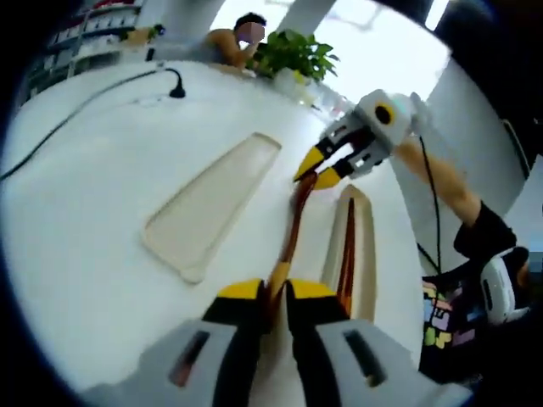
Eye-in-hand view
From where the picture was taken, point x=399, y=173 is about 166.6 centimetres away.
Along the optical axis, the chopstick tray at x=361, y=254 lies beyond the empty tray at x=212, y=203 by 3.5 centimetres.
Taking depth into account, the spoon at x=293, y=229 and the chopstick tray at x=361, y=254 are 9.3 centimetres apart.
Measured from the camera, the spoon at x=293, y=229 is 16.7 centimetres away.
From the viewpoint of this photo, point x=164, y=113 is 21.6 centimetres away.
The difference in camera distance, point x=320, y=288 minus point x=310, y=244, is -8.2 centimetres.
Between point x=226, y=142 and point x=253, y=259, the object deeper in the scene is point x=226, y=142.
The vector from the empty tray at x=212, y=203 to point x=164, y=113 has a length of 19.9 centimetres.
